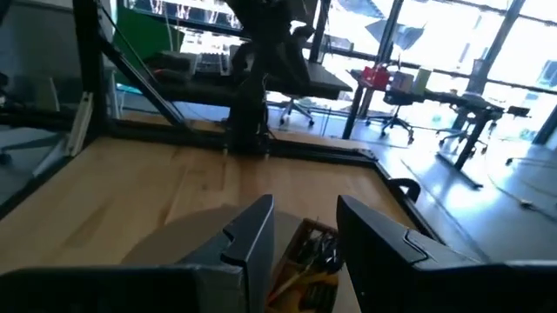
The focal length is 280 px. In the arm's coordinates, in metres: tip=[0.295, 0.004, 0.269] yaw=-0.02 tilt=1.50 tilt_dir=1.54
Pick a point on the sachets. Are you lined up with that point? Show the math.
Sachets: at (314, 256)
Spot straight below the gripper: below the image
Offset right in the image ≈ 0.068 m
Offset up in the image ≈ 0.205 m
Image right, in the arm's axes = (cos(yaw), sin(yaw)) = (cos(-0.02), sin(-0.02)) = (1.000, -0.020)
Image up, in the arm's axes = (-sin(yaw), cos(yaw)) = (0.020, 1.000)
Move = offset right × image right + offset up × image up = 0.068 × (1.000, -0.020) + 0.205 × (0.020, 1.000) = (0.072, 0.204) m
Goal = tip + move = (0.295, 0.004) + (0.072, 0.204) = (0.367, 0.208) m
Distance to move = √(0.072² + 0.204²) = 0.216 m
Lined up (within 0.02 m)? 0.216 ≥ 0.02, so no
